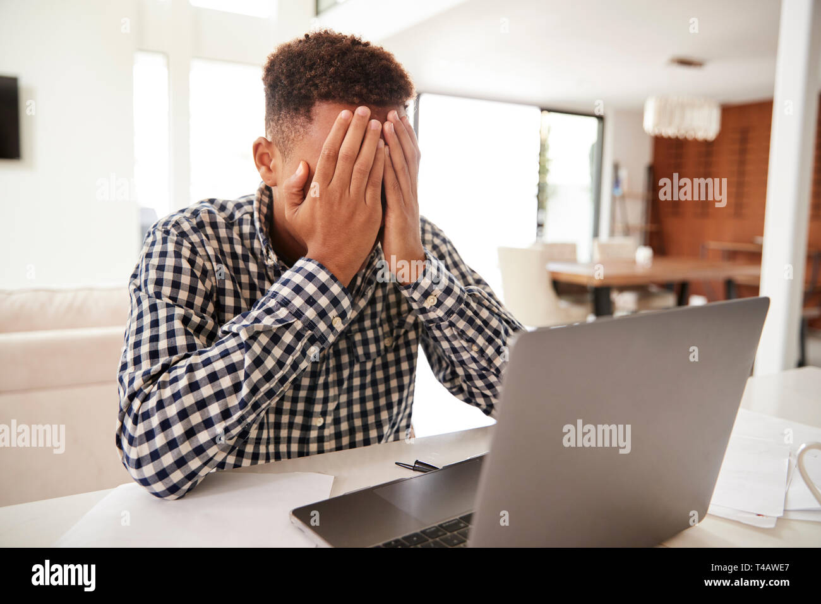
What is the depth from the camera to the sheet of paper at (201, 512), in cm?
65.6
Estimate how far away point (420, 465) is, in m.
0.788
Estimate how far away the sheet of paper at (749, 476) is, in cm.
78.9
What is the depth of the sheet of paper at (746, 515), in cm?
68.6
